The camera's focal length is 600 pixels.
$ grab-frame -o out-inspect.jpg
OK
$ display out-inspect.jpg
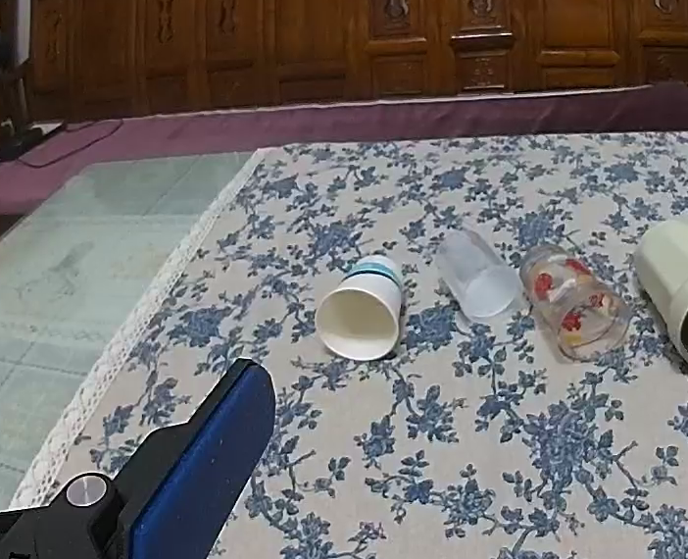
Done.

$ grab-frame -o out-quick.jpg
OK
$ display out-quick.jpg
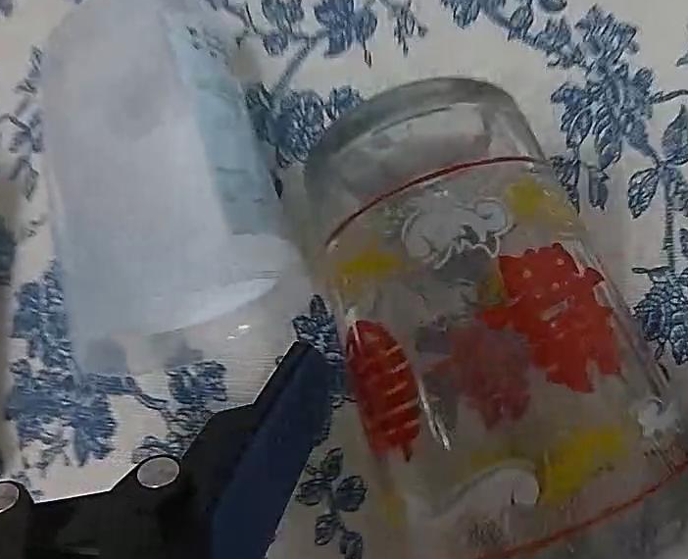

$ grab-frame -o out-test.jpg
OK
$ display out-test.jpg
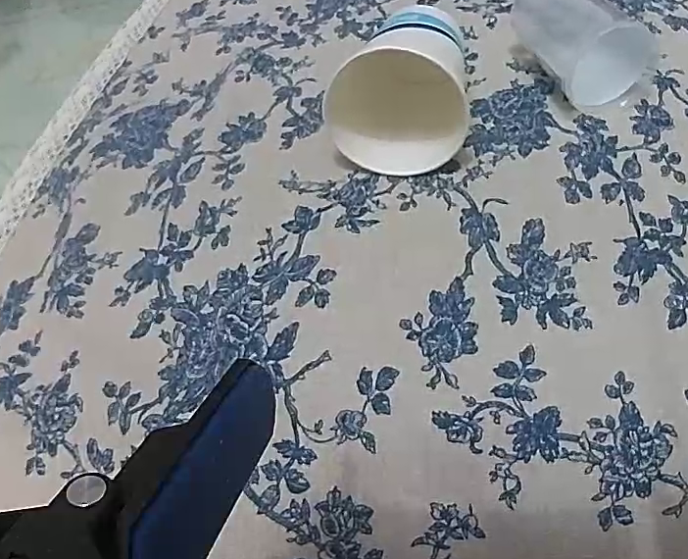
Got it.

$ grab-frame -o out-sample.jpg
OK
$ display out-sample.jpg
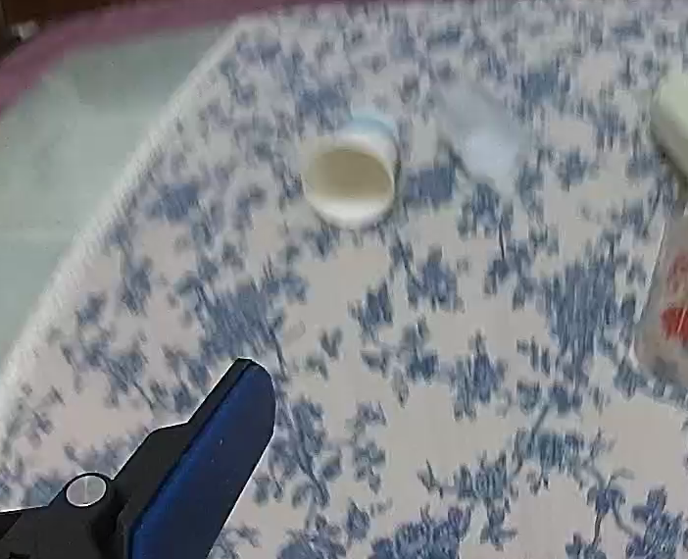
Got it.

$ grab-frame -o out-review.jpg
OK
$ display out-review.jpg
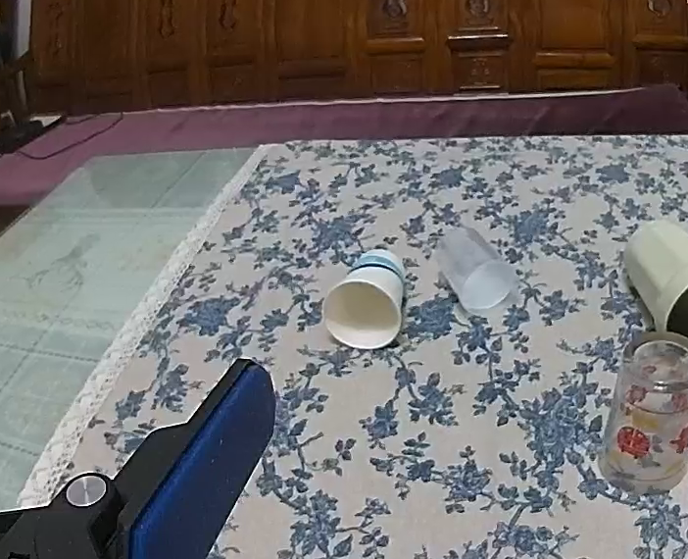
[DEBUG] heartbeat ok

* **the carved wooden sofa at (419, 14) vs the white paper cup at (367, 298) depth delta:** 939 millimeters
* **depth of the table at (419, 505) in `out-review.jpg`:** 398 millimeters
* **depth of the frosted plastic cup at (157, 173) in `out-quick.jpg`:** 119 millimeters
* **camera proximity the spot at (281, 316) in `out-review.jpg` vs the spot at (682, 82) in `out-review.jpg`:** the spot at (281, 316) in `out-review.jpg`
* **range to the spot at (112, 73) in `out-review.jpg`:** 1765 millimeters
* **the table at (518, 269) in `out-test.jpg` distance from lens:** 250 millimeters
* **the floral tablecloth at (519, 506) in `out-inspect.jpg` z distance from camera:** 363 millimeters
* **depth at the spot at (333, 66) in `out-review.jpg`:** 1569 millimeters
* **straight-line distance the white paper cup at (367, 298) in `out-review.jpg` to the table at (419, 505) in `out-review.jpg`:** 192 millimeters
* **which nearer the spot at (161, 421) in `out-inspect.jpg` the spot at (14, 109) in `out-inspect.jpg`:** the spot at (161, 421) in `out-inspect.jpg`
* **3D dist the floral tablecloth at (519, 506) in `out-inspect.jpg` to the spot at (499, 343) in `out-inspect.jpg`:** 171 millimeters
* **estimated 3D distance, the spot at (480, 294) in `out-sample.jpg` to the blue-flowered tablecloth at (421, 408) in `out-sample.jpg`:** 94 millimeters
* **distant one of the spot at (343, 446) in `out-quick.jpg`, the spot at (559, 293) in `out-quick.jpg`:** the spot at (343, 446) in `out-quick.jpg`
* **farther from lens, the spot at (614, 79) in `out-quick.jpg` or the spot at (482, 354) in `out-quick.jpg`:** the spot at (614, 79) in `out-quick.jpg`
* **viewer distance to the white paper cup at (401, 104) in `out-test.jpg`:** 275 millimeters
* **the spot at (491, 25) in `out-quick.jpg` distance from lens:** 170 millimeters
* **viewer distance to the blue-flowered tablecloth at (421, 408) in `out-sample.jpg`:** 337 millimeters
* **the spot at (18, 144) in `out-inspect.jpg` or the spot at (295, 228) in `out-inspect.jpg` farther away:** the spot at (18, 144) in `out-inspect.jpg`
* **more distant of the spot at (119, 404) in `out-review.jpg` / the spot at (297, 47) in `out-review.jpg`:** the spot at (297, 47) in `out-review.jpg`
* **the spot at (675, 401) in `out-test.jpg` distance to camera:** 197 millimeters
